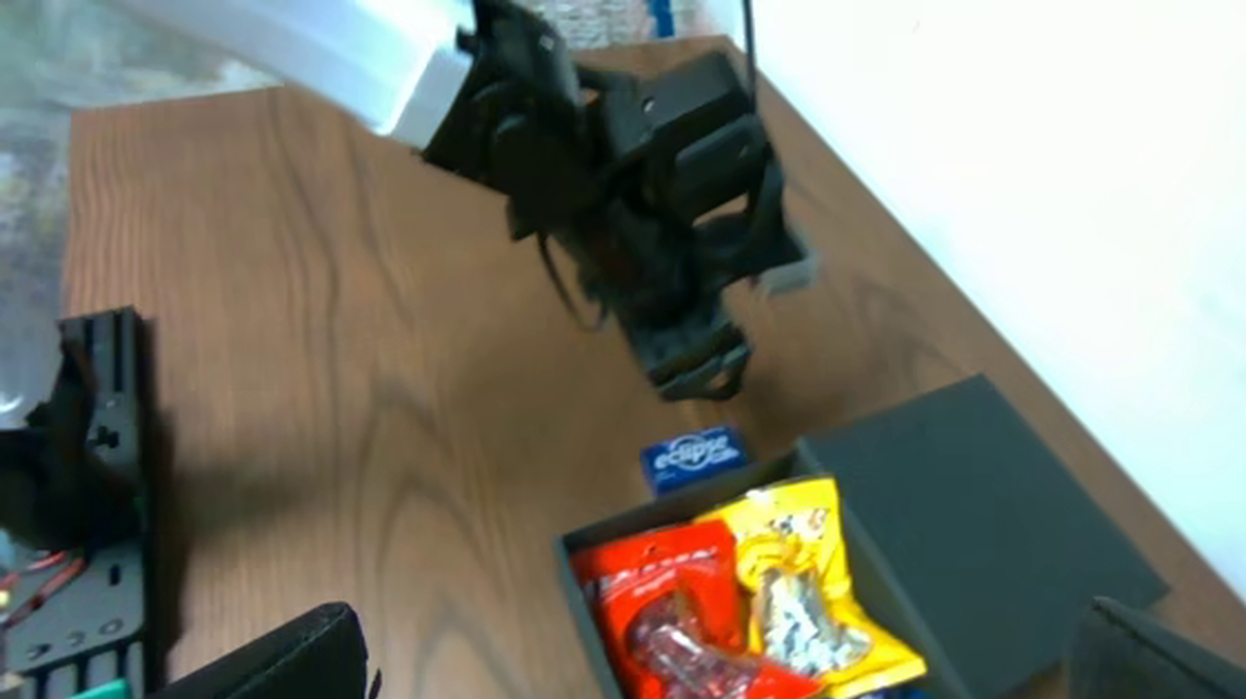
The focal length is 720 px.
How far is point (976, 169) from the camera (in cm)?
74.7
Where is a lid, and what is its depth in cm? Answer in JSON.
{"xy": [1000, 544], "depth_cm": 48.1}
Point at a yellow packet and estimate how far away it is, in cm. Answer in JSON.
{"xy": [816, 633], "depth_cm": 44.8}
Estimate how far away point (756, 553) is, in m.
0.485
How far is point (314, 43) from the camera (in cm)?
26.4
